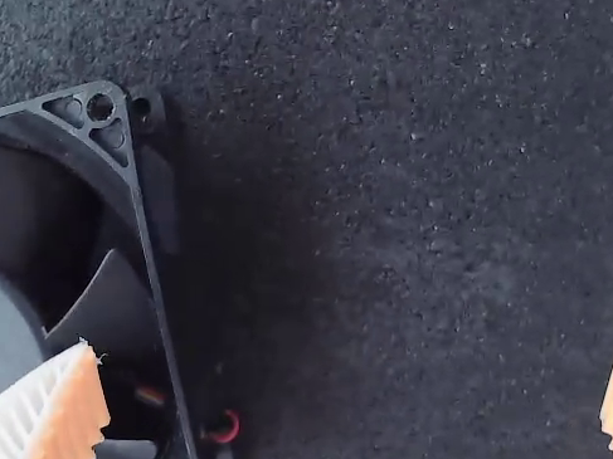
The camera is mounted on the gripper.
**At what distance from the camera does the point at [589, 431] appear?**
Around 0.151 meters

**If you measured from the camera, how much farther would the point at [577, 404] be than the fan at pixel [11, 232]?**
Around 0.033 meters

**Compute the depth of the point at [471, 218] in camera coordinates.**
Around 0.143 meters

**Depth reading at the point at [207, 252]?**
Around 0.145 meters

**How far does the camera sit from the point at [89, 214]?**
Around 0.122 meters

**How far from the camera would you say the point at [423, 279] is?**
Around 0.146 meters

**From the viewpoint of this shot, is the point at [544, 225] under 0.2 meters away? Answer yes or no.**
Yes

